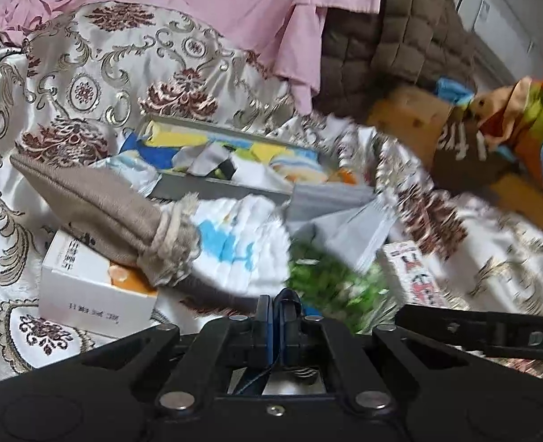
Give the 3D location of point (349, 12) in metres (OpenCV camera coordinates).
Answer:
(0.227, -0.612, 0.827)

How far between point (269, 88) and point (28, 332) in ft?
2.421

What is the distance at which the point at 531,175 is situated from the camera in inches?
19.40

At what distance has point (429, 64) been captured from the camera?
846 mm

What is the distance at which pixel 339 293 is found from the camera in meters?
0.296

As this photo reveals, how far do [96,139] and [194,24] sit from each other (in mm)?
496

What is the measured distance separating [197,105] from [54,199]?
516mm

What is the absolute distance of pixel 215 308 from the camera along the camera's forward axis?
276 mm

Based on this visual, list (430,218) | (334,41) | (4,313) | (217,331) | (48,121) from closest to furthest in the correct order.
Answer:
1. (217,331)
2. (4,313)
3. (48,121)
4. (430,218)
5. (334,41)

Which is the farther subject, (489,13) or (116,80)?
(489,13)

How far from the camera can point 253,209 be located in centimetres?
32.0

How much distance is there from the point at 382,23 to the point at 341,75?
207mm

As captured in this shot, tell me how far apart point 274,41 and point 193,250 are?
3.099 ft

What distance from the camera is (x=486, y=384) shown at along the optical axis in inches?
2.20

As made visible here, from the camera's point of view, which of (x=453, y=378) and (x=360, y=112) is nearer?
(x=453, y=378)

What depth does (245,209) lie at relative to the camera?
0.320m

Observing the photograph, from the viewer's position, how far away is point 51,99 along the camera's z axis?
42.2 cm

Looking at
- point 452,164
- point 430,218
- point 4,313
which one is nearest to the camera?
point 4,313

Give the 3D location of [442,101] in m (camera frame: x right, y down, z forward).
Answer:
(0.432, -0.302, 0.728)

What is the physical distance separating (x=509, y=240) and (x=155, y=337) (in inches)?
19.71

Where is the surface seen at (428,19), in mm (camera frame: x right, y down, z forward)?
(431, -559, 726)

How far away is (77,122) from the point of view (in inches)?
16.44

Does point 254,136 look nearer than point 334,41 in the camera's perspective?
Yes
